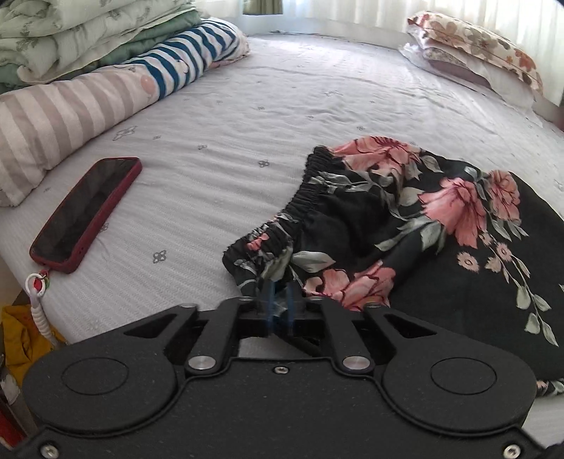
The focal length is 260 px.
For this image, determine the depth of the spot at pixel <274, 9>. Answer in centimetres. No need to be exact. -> 122 cm.
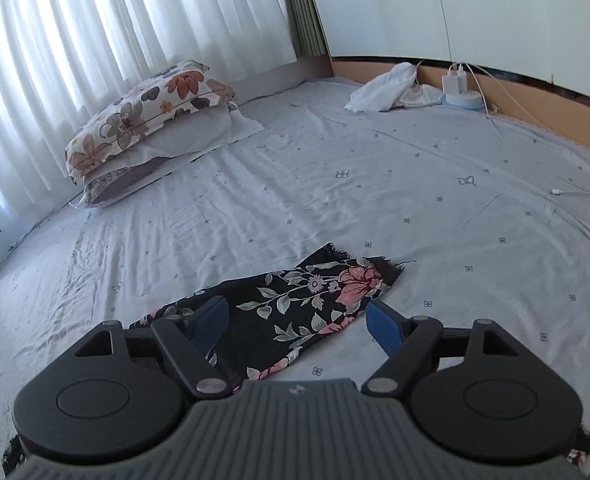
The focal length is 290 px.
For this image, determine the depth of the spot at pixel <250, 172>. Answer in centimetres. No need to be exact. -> 78 cm.
